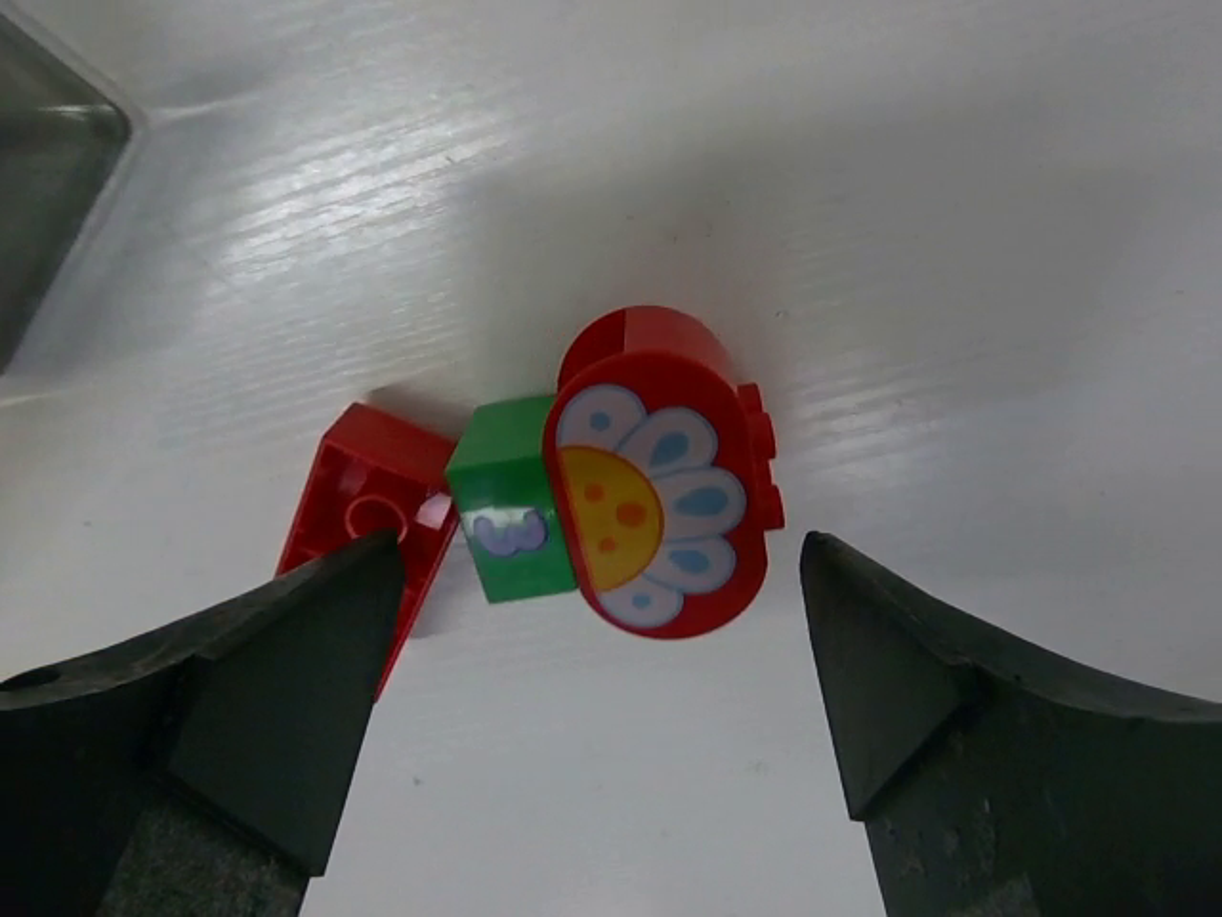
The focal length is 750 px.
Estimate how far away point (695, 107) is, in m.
0.141
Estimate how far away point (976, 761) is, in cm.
7.4
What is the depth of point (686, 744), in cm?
21.2
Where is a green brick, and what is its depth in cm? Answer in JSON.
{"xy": [493, 472], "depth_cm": 14.1}
